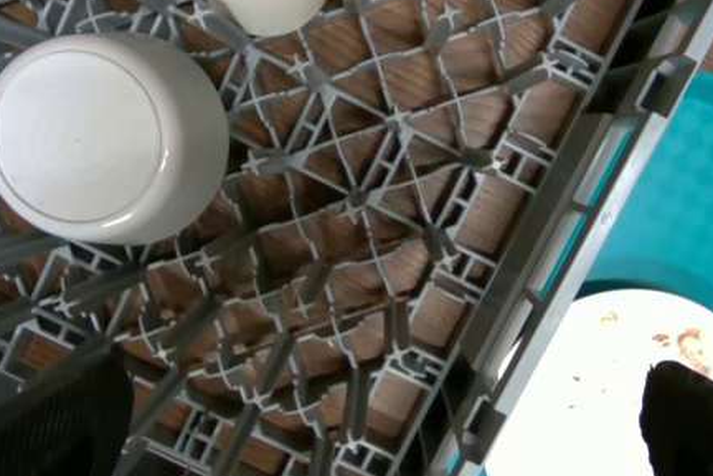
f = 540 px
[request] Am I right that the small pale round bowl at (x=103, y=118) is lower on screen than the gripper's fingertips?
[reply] no
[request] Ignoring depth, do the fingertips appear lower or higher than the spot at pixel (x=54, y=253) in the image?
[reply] lower
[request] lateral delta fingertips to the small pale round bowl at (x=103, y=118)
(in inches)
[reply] 5.3 inches left
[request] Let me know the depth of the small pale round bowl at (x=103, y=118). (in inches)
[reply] 9.8 inches
